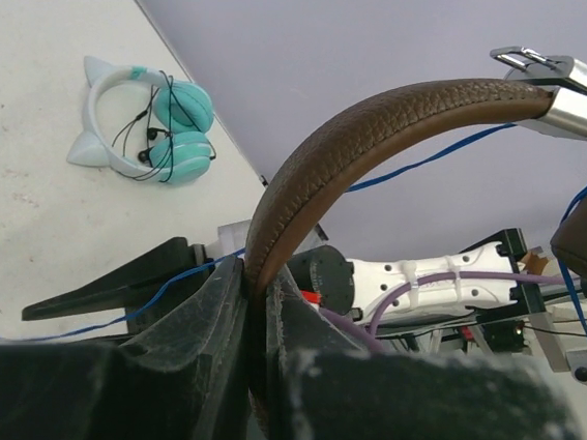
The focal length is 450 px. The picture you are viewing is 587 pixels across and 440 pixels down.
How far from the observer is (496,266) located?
47.2cm

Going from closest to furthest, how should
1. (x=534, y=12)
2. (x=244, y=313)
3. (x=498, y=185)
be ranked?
(x=244, y=313), (x=534, y=12), (x=498, y=185)

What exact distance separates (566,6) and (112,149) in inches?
24.20

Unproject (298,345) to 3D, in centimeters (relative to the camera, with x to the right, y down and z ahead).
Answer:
(0.1, 2.2, 7.9)

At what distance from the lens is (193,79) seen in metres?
0.785

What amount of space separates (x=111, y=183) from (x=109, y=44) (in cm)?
22.8

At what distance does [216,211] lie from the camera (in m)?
0.709

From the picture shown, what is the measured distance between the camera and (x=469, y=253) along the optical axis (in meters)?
0.482

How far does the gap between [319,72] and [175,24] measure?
0.277 m

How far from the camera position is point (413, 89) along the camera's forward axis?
12.0 cm

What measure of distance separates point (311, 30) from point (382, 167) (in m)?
0.257

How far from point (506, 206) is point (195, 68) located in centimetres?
59.5

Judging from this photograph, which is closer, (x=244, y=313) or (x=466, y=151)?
(x=244, y=313)

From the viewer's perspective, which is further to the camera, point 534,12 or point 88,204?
point 534,12

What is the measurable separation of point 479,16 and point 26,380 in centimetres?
69.8

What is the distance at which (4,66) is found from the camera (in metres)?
0.517

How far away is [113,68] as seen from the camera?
0.616 metres

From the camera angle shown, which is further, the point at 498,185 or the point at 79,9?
the point at 498,185

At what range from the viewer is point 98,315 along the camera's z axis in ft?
1.684

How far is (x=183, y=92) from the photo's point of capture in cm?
63.9

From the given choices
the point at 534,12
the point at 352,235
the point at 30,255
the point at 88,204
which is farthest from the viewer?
the point at 352,235

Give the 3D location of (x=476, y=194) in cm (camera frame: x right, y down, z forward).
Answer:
(30.7, -4.4, 76.4)

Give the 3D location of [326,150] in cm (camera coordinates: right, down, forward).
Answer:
(0.9, -1.8, 11.8)
